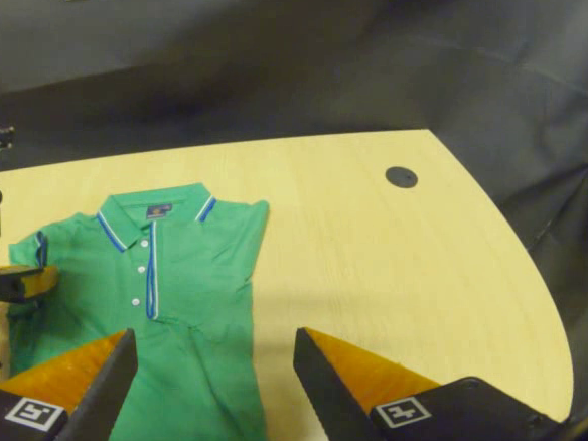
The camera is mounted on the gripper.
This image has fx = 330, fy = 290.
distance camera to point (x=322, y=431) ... 246mm
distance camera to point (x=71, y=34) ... 348mm
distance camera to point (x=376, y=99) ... 551mm
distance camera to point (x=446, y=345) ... 314mm
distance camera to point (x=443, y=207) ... 467mm
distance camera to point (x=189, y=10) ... 367mm
